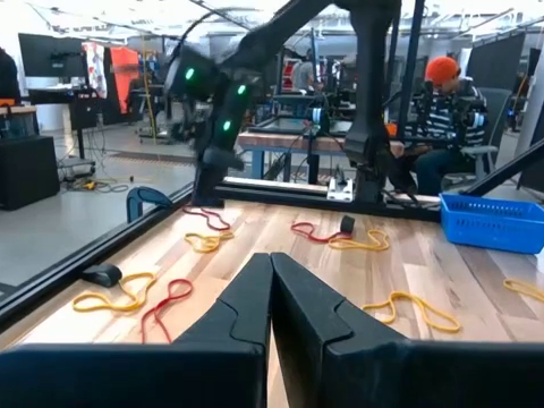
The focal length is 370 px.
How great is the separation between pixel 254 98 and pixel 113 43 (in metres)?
4.638

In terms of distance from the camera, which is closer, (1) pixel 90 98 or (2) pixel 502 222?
(2) pixel 502 222

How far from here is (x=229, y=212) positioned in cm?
72.5

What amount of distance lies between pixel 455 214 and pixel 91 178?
4.071 meters

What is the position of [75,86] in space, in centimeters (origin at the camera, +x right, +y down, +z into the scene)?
(-215.8, -128.9, 384.2)

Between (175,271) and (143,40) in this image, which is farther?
(143,40)

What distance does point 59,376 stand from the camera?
0.110 feet

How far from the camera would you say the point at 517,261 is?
57.7cm

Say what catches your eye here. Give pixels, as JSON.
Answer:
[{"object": "orange cap", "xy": [442, 70]}]

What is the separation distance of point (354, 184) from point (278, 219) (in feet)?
0.776

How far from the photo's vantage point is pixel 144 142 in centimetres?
536.9

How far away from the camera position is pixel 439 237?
25.83 inches

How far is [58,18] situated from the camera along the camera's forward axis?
3991mm

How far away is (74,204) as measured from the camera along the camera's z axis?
3247 millimetres

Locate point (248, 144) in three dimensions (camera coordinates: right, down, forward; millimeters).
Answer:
(-120, -298, 1843)

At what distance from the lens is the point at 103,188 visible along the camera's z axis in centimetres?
373.5

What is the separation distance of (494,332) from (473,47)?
4.457 meters

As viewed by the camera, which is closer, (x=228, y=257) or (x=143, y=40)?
(x=228, y=257)
